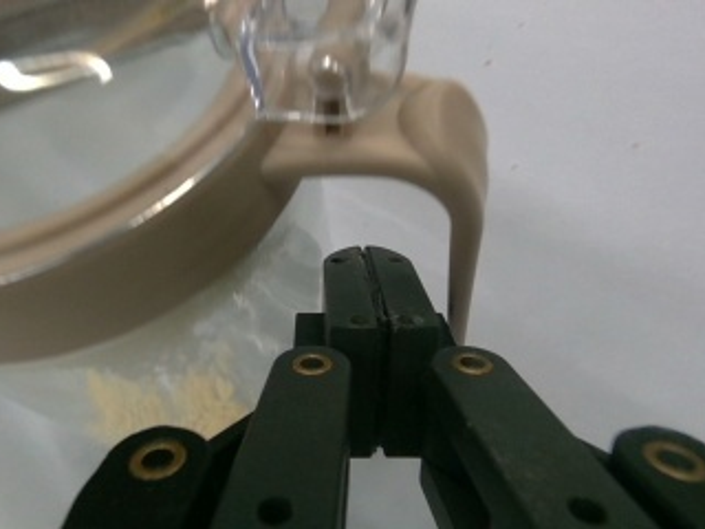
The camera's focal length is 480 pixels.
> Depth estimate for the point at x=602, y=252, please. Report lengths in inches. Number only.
6.0
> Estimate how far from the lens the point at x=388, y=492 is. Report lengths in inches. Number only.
4.6
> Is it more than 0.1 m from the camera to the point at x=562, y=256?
yep
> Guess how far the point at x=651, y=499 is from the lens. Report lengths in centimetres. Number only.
5.2
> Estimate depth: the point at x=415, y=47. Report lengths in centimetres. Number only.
22.4
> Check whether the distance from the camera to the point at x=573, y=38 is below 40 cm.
yep
